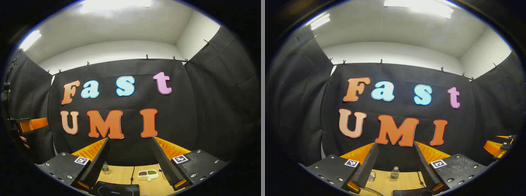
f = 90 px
[request] Measure how far point (187, 141) and point (140, 148) are from each other.
(A) 1.87 m
(B) 0.79 m
(C) 1.21 m
(D) 0.51 m
[reply] (D) 0.51 m
[request] How much distance lies between point (69, 87) and point (122, 164), point to point?
(A) 2.07 m
(B) 1.10 m
[reply] (B) 1.10 m
[request] So how far is point (121, 147) from point (201, 85)?
(A) 3.35 m
(B) 1.10 m
(C) 1.59 m
(D) 2.31 m
[reply] (B) 1.10 m
